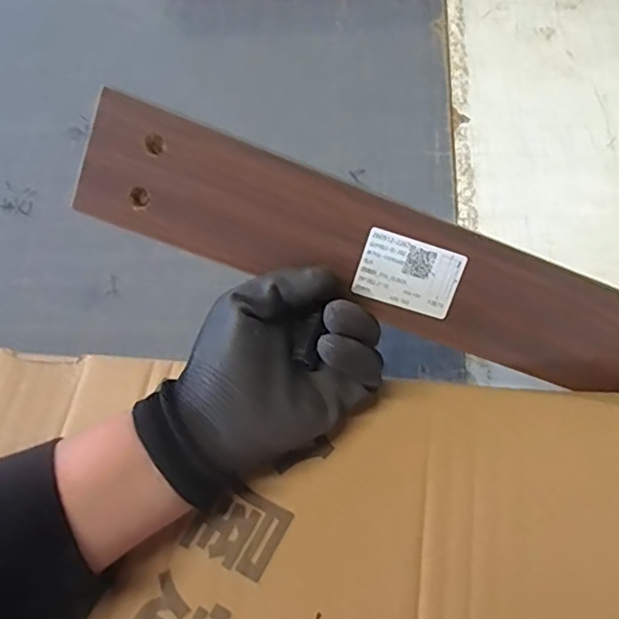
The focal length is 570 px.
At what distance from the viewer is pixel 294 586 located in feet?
0.976

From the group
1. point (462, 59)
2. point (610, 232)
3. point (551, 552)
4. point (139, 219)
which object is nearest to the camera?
point (551, 552)

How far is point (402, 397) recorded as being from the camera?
0.338 metres

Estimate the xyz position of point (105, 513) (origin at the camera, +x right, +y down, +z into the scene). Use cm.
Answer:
(-9.7, 9.9, 28.3)

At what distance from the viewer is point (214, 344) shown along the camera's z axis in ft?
0.982

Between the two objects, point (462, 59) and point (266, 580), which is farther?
point (462, 59)

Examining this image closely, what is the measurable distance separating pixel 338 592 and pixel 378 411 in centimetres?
9.9

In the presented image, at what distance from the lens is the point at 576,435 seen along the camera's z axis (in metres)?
0.314

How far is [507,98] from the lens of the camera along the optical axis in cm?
53.4

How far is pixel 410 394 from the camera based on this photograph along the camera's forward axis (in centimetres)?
33.9

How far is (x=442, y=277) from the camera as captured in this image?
0.332 m

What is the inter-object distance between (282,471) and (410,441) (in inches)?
2.97

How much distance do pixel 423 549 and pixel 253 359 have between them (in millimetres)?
134

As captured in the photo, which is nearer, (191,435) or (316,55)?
(191,435)

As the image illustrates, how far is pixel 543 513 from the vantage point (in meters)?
0.295

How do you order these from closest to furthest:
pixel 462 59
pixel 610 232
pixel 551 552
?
pixel 551 552
pixel 610 232
pixel 462 59

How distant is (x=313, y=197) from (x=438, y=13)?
411 mm

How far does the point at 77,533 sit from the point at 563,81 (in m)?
0.545

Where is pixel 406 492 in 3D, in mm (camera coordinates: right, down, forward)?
(54, 101, 310)

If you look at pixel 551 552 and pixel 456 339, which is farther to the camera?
pixel 456 339

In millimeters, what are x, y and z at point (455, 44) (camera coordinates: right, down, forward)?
(150, -269, 580)

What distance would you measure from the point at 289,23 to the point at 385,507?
0.524 meters

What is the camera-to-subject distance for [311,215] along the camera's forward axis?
31.3 cm
